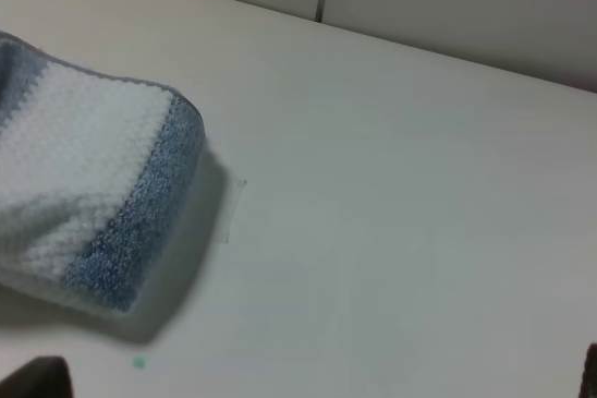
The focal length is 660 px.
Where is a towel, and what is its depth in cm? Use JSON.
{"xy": [59, 206], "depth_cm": 38.3}
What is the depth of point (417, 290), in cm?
47.2
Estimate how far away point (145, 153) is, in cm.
43.3
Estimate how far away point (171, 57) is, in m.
0.601
